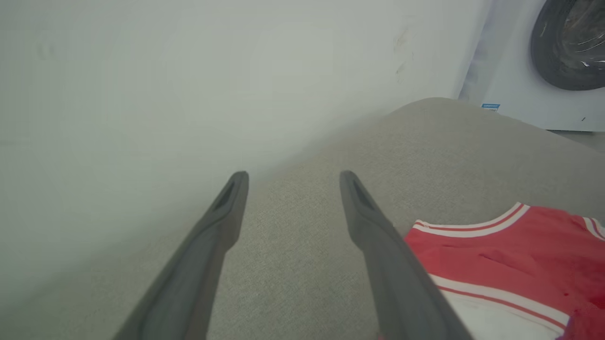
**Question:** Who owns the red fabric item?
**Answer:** Can't tell from the photo.

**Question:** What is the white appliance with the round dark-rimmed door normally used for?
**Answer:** Washing clothes

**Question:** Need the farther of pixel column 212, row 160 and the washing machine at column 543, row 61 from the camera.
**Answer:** the washing machine at column 543, row 61

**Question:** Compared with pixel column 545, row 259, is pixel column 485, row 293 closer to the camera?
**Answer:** yep

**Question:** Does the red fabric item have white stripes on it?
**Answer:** Yes, it does.

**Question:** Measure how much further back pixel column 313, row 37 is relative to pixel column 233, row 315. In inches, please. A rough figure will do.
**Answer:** roughly 10 inches

